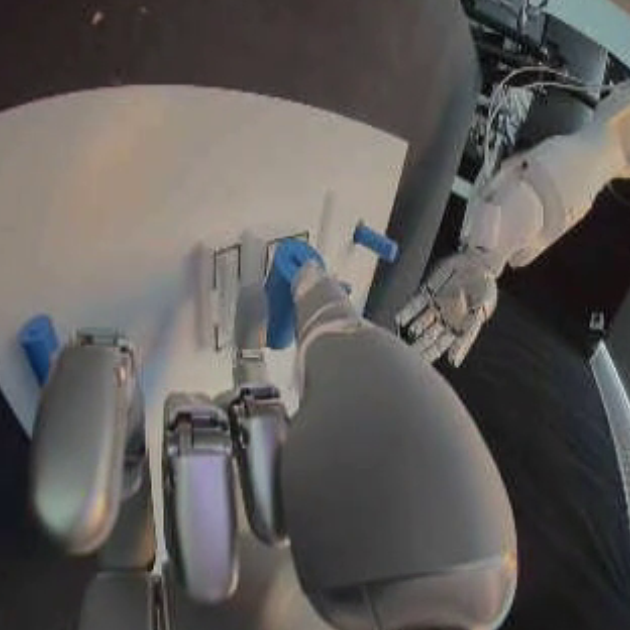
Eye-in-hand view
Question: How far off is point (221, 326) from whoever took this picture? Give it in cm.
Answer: 16.1

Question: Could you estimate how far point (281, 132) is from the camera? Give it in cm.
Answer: 15.6

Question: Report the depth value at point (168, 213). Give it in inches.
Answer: 4.6

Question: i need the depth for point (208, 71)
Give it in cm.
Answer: 10.6

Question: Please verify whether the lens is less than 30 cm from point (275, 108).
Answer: yes

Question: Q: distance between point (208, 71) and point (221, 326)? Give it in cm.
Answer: 11.3

